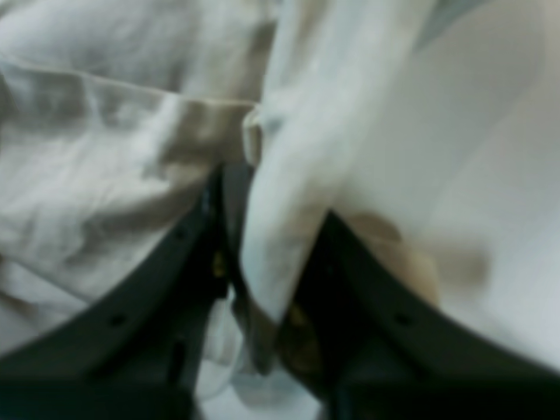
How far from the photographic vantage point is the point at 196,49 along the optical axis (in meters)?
0.10

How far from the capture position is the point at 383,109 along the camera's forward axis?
99 mm

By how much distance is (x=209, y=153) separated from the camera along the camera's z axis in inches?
4.29

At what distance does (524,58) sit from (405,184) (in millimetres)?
44

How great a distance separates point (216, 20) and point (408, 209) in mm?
85

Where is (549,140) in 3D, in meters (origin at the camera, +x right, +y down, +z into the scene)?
(0.072, -0.019, 0.089)

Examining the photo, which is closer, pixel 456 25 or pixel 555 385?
pixel 555 385

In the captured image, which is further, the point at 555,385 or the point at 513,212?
the point at 513,212

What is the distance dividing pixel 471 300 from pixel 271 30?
0.11m

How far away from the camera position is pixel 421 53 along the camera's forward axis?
9.3cm

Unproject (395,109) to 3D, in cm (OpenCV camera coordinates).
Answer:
(3.5, -3.0, 9.8)

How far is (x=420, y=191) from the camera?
10.2 cm

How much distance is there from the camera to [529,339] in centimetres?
10.2

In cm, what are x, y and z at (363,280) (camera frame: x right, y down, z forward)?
(1.8, 1.5, 7.0)

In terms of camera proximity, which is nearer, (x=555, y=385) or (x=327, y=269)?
(x=555, y=385)

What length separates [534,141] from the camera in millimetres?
90

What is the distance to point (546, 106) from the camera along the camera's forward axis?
88mm

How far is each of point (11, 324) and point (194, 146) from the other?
0.18 meters

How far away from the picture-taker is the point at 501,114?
0.09 metres

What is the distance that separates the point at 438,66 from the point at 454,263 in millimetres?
60

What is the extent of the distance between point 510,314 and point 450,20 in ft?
0.29
